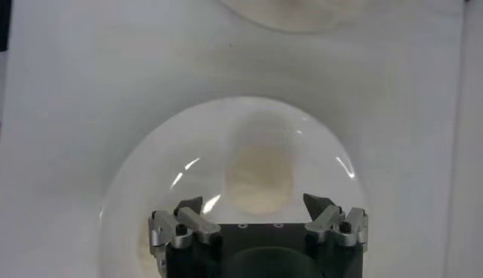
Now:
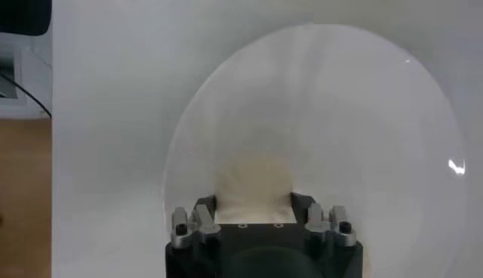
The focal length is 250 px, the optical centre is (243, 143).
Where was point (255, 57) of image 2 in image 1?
[187, 121]
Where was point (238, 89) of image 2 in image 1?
[172, 147]
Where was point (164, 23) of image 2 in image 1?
[111, 86]
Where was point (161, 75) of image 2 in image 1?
[105, 130]
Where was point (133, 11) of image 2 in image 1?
[83, 74]
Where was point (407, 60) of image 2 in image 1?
[317, 128]
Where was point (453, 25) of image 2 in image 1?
[361, 96]
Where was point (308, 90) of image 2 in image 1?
[235, 147]
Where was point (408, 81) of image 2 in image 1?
[319, 143]
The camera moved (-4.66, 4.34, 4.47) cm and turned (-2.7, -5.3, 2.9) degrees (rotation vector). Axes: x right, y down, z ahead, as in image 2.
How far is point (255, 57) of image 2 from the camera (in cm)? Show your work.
In image 1: (187, 121)
Lens distortion: small
With the camera's turn undone = (187, 121) rotated by (2.7, 5.3, -2.9) degrees = (209, 112)
Shift in y = 112 − 57 = 55 px
Pixels from centre = 112 − 143 = -31 px
Depth = (focal length × move down − pixels from centre × move ahead) ÷ shift = (250 × 4.34 − (-31) × 4.47) ÷ 55 = (1085 − (-138.57)) ÷ 55 = 1223.57 ÷ 55 = 22.2 cm
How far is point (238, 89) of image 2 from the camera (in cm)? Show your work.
In image 1: (172, 147)
Lens distortion: small
With the camera's turn undone = (172, 147) rotated by (2.7, 5.3, -2.9) degrees = (196, 138)
Shift in y = 138 − 89 = 49 px
Pixels from centre = 138 − 143 = -5 px
Depth = (focal length × move down − pixels from centre × move ahead) ÷ shift = (250 × 4.34 − (-5) × 4.47) ÷ 49 = (1085 − (-22.35)) ÷ 49 = 1107.35 ÷ 49 = 22.6 cm
